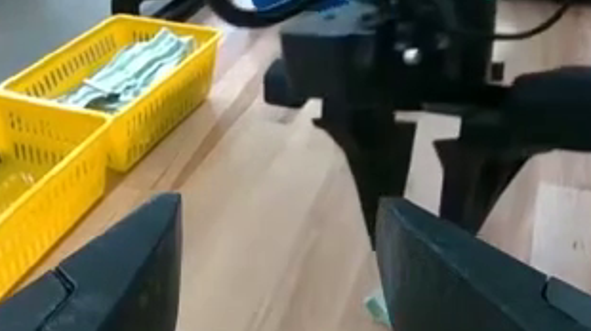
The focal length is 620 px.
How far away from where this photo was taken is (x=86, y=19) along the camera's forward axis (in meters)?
2.877

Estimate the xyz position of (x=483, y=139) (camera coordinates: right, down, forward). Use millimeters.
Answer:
(80, -11, 274)

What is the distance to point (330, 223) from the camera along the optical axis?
1.303 feet

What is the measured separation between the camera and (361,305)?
342mm

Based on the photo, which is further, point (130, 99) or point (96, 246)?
point (130, 99)

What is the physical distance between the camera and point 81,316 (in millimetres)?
63

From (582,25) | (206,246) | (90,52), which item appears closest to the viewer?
(206,246)

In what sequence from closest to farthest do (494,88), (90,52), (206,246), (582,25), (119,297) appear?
(119,297)
(494,88)
(206,246)
(90,52)
(582,25)

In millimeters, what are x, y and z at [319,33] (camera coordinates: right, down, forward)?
(9, -54, 252)

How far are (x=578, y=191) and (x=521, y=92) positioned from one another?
0.195 m

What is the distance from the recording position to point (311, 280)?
0.358 metres

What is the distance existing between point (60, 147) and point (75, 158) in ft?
0.194

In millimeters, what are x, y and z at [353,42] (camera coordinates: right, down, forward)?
(23, -49, 246)

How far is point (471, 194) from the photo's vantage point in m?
0.297

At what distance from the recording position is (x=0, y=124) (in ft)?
1.411

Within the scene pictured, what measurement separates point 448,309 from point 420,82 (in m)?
0.206

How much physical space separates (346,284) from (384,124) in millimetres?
93

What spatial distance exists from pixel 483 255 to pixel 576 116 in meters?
0.180

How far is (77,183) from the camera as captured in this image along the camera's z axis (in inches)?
15.00

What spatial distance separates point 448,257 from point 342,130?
0.238 m

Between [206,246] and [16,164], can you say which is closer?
[206,246]

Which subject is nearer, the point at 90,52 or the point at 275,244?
the point at 275,244

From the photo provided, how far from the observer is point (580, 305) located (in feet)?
0.238
